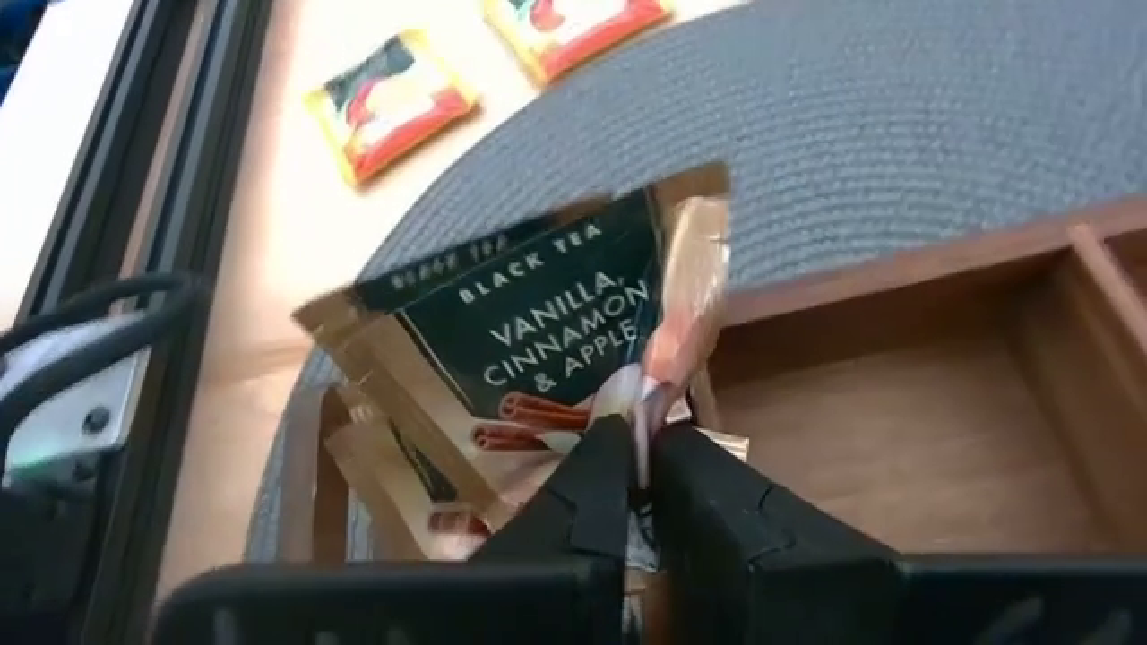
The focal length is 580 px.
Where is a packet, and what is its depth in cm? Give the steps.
Pixel: (384, 106)
Edges: (328, 141), (445, 65)
Apparent size = sqrt((445 - 328)^2 + (141 - 65)^2) = 140 px
True size: about 6.3 cm
Distance = focal length * true size / apparent size = 580 * 6.3 / 140 = 26.1 cm
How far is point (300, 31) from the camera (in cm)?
30.1
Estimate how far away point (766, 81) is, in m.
0.21
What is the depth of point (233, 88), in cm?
27.8
